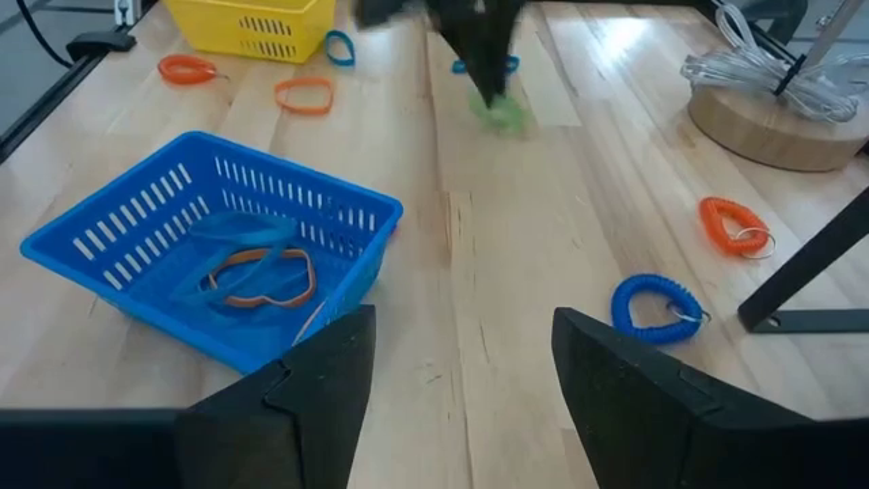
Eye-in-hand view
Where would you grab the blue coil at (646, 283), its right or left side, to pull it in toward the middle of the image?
left

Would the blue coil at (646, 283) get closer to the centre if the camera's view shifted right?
yes

